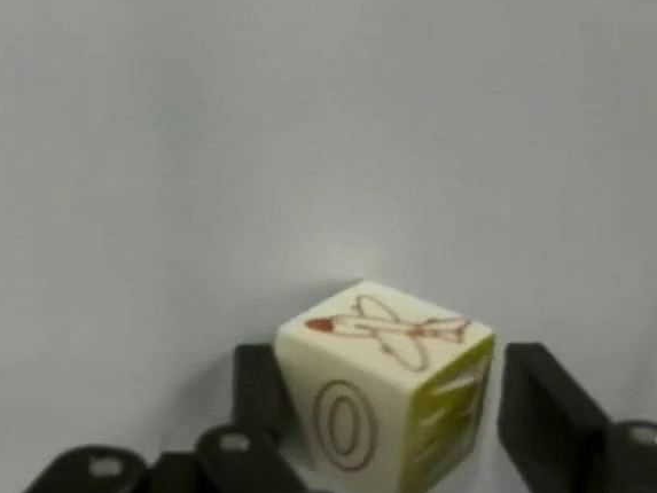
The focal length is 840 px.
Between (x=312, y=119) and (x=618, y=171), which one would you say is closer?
(x=312, y=119)

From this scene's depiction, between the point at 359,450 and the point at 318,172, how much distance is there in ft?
0.18

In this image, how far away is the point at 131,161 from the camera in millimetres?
140

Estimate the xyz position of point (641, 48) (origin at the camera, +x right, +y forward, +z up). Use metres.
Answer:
(0.073, 0.210, 0.046)

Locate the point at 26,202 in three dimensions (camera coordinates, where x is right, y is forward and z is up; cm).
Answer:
(-4.8, 13.1, 0.7)

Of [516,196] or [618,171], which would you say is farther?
[618,171]

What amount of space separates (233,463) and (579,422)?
56 millimetres

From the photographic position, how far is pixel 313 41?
0.15m

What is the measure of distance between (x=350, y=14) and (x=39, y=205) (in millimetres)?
66

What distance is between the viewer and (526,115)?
19.5 centimetres

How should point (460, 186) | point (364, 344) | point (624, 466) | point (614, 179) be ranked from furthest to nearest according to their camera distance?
point (614, 179) → point (460, 186) → point (364, 344) → point (624, 466)

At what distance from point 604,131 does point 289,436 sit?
114 millimetres

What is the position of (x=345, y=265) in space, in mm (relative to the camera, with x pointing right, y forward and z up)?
(3, 179, -4)

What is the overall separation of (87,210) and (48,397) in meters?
0.04

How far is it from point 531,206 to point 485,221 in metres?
0.01

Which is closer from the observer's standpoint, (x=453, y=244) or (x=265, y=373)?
(x=265, y=373)

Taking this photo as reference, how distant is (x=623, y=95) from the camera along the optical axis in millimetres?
213

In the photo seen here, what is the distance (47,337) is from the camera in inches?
5.59

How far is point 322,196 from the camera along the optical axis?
168 mm

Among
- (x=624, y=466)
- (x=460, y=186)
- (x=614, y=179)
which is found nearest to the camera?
(x=624, y=466)

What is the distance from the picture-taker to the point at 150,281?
0.495 feet

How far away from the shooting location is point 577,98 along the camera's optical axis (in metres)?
0.20

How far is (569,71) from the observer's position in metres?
0.20
